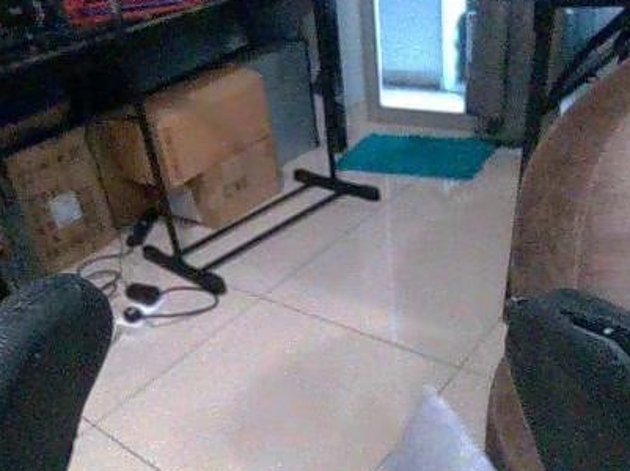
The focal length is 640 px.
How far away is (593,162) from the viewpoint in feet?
2.473

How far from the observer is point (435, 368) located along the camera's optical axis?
4.370 ft

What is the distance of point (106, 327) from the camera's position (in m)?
0.102

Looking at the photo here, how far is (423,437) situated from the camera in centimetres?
75.1

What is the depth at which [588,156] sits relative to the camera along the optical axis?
2.489 feet

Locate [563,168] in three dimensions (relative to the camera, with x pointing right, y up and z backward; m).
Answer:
(0.282, 0.075, -0.764)

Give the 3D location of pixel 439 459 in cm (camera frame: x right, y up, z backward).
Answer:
(13.7, -24.9, -71.1)

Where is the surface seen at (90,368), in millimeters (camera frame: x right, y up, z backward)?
(-35, -21, -95)

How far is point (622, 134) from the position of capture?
76.2cm

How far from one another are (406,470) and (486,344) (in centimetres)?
69.5

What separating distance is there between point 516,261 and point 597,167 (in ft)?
0.450

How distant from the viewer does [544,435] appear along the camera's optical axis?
9.7 centimetres

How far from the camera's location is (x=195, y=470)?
1.150 metres

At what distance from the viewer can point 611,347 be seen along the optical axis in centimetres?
8.1
